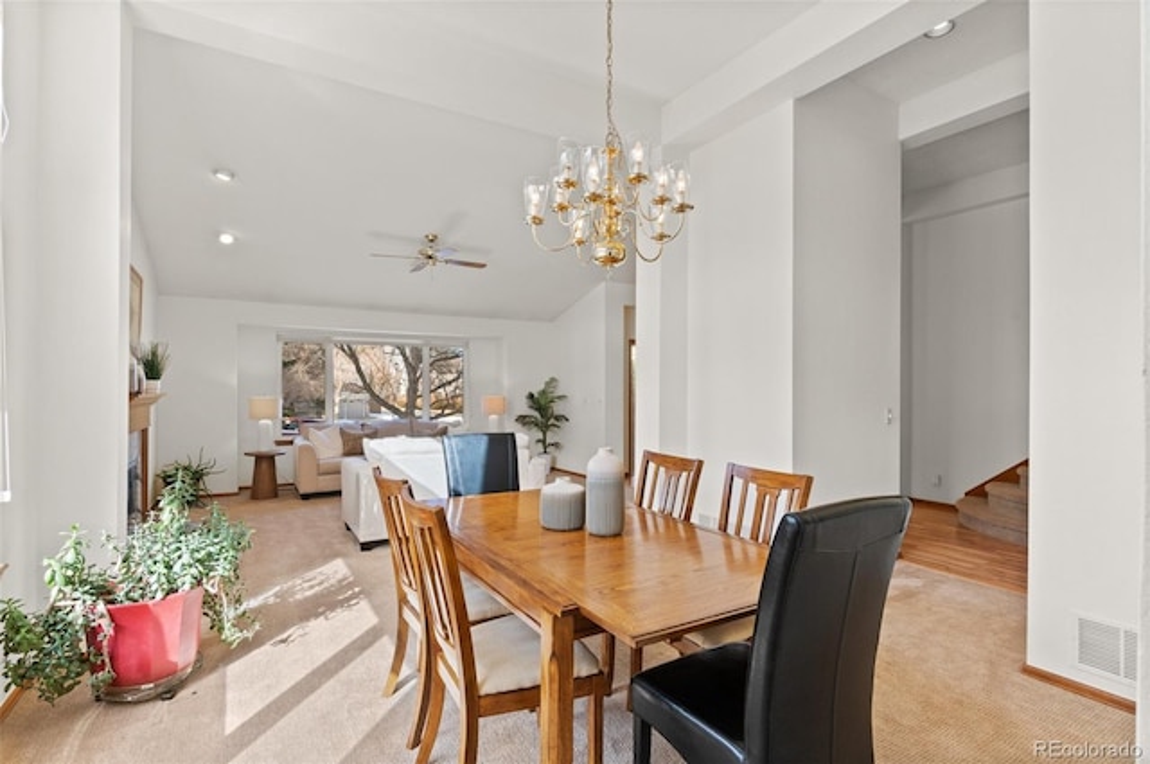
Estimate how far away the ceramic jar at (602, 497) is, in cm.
197.1
